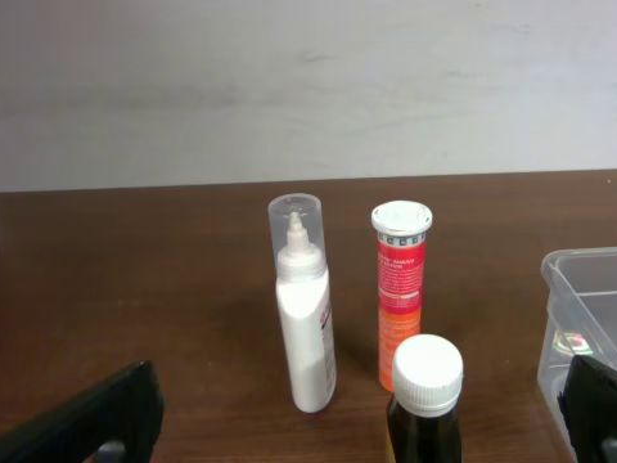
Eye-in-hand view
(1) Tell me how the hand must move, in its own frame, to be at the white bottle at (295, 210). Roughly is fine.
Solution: Move the gripper 4 centimeters left, 2 centimeters down and 15 centimeters forward.
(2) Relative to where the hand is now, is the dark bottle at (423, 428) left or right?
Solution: Pretty sure it's right.
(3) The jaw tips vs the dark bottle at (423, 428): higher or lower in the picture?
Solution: The jaw tips are higher in the picture.
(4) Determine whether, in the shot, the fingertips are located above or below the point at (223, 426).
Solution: The fingertips appear above the point at (223, 426) in the shot.
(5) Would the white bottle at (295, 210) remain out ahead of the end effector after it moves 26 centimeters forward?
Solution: no
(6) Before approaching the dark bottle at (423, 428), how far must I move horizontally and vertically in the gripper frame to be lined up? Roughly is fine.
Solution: To line the gripper up with the dark bottle at (423, 428) in its own frame, it should move 3 centimeters right and 8 centimeters down.
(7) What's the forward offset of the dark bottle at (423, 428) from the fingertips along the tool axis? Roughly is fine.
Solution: Around 5 centimeters forward.
